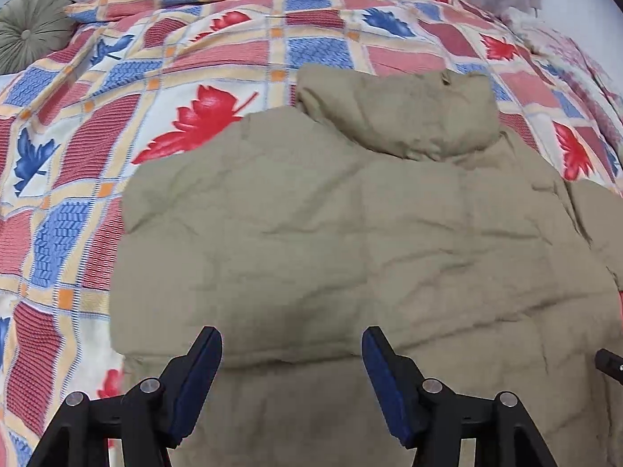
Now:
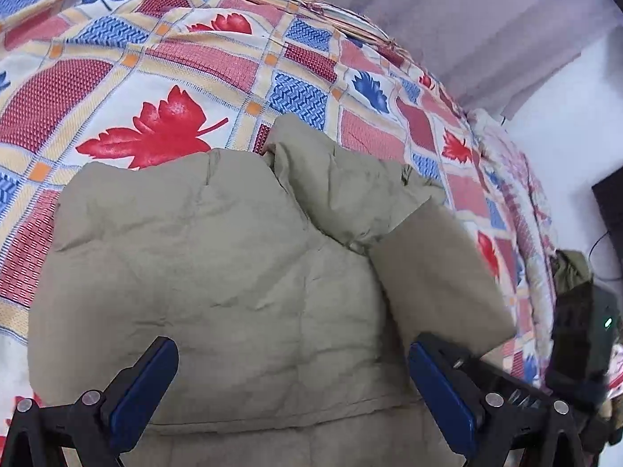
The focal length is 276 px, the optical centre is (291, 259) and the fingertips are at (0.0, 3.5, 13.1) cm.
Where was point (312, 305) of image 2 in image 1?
[374, 216]
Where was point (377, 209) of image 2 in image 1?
[423, 115]
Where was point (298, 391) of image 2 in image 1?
[372, 308]
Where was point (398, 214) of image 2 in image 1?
[449, 113]
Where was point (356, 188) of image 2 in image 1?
[393, 101]
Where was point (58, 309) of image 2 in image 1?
[130, 278]
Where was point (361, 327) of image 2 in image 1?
[437, 229]
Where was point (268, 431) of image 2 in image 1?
[345, 358]
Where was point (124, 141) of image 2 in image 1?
[171, 142]
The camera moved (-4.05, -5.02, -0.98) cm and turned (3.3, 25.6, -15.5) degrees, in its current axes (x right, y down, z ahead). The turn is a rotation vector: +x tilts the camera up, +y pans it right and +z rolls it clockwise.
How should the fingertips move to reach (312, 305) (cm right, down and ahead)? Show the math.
Match in image 1: (374, 216)
Lens distortion: small
Without the rotation = (374, 216) rotated by (-3.3, -25.6, 15.5) degrees = (255, 240)
Shift in y = 240 - 305 = -65 px
Pixels from centre = 240 - 259 = -19 px
Depth = (focal length * move down - pixels from centre * move ahead) / shift = (276 * (-5.02) - (-19) * (-0.98)) / (-65) = (-1385.52 - 18.62) / (-65) = -1404.14 / (-65) = 21.6 cm
Right of the camera = (x - centre x) * depth / focal length = (312 - 291) * 21.6 / 276 = 1.6 cm
Down from the camera = (y - centre y) * depth / focal length = (305 - 259) * 21.6 / 276 = 3.6 cm
From the fingertips = (right, down, depth) - fingertips = (1.6, 3.6, 21.6) - (0.0, 3.5, 13.1) = (1.6, 0.1, 8.5) cm
Would closing now pinch that exact spot? no
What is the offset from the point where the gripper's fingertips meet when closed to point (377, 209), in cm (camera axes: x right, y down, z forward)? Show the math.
Match in image 1: (423, 115)
Lens distortion: too large to triangulate
Estimated depth: about 27.8 cm
Right of the camera: about 9.1 cm
Down from the camera: about -5.3 cm
From the fingertips = (right, down, depth) - fingertips = (9.1, -5.3, 27.8) - (0.0, 3.5, 13.1) = (9.1, -8.8, 14.7) cm
Would closing now pinch that exact spot? no
